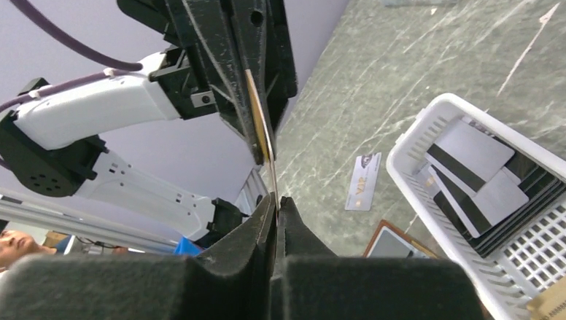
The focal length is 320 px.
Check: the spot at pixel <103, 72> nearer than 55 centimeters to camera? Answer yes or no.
yes
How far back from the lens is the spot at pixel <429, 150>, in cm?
35.5 centimeters
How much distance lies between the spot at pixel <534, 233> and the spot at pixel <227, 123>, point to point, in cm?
25.2 centimeters
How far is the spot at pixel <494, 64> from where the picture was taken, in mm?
336 millimeters
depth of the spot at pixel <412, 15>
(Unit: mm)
500 millimeters
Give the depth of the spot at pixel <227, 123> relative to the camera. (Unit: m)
0.214 meters
